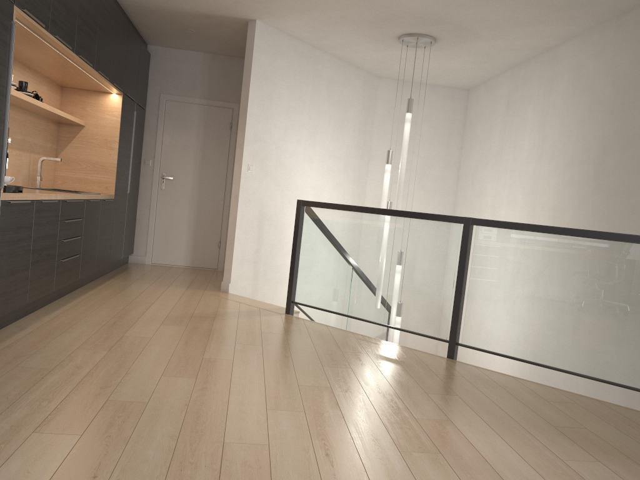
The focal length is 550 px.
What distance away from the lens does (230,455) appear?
6.88 ft

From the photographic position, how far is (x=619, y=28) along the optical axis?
4.32m

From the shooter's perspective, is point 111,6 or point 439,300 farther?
point 111,6

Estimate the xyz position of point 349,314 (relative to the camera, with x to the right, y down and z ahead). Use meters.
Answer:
(0.24, 0.60, 4.46)

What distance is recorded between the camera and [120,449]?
2.05 m

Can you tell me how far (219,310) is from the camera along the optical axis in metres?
4.66

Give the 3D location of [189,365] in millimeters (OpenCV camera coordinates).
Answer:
(-735, 707, 3125)

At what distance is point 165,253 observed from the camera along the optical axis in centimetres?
702

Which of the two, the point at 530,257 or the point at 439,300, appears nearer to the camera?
the point at 530,257

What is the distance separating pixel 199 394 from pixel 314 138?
4.12m

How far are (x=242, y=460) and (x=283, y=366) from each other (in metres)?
1.24

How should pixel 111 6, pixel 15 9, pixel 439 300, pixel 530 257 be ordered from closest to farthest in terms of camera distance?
pixel 15 9, pixel 530 257, pixel 439 300, pixel 111 6

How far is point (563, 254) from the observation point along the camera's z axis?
347cm

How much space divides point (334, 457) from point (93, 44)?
390 cm

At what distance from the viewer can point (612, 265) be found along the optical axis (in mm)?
3302

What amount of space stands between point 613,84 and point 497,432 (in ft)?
10.1

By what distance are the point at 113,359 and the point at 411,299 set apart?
2.12 m

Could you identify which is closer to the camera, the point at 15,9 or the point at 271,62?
the point at 15,9

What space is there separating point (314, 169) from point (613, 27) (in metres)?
3.23

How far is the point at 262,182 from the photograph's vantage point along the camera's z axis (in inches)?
226

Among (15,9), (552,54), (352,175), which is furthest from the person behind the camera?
(352,175)

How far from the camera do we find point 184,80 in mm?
6892

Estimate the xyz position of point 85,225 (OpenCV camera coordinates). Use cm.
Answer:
(-204, -12, 481)
